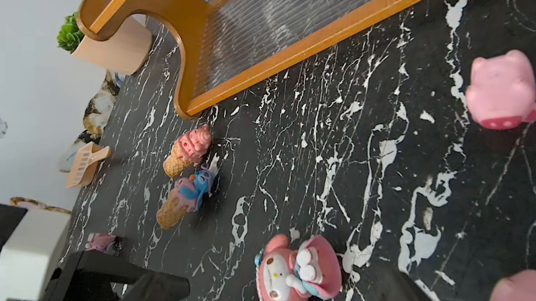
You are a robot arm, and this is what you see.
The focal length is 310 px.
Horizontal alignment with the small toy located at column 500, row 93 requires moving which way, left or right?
Right.
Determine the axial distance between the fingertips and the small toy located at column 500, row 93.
9.2 centimetres.
